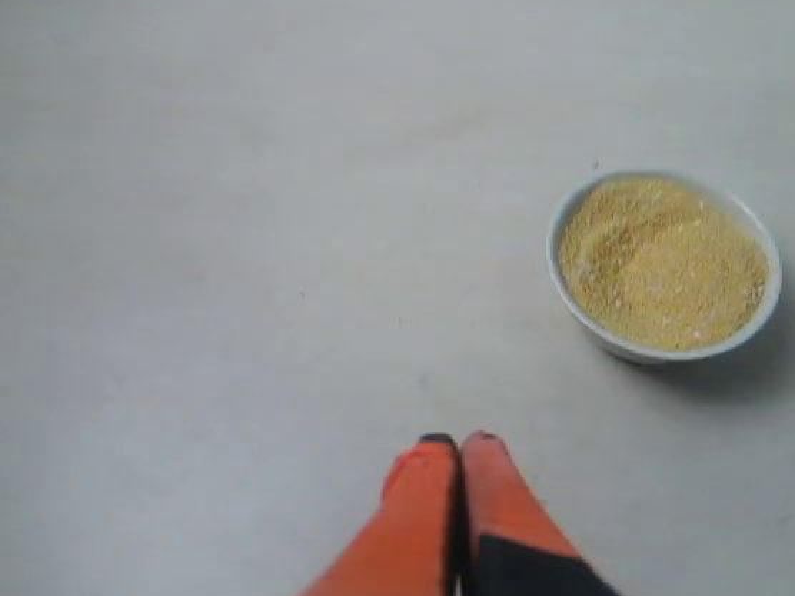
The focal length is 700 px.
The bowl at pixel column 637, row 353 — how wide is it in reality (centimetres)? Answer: 12.4 cm
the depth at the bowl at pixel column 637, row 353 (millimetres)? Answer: 361 mm
